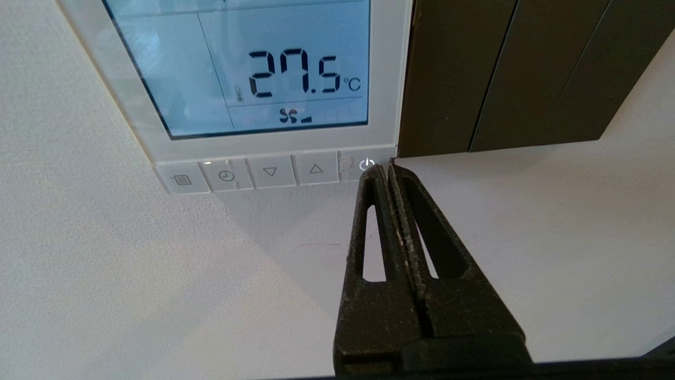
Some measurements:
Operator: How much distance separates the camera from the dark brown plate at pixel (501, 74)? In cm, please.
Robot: 11.6 cm
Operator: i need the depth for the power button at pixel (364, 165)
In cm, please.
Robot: 12.3 cm
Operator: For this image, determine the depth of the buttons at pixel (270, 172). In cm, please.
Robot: 12.1 cm
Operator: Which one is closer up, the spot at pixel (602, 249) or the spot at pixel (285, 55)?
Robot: the spot at pixel (285, 55)
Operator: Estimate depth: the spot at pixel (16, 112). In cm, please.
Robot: 12.6 cm
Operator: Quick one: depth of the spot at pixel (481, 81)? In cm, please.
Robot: 11.7 cm
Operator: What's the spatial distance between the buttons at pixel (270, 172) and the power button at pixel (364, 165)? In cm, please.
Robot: 3.4 cm
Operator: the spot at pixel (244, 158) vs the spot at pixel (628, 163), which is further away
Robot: the spot at pixel (628, 163)
